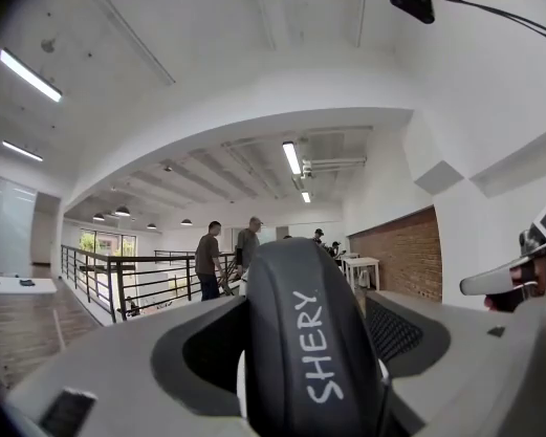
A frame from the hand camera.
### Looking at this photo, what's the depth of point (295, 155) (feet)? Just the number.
8.9

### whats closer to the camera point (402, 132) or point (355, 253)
point (402, 132)

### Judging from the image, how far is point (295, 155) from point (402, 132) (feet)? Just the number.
6.3

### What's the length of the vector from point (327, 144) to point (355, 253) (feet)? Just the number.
10.8

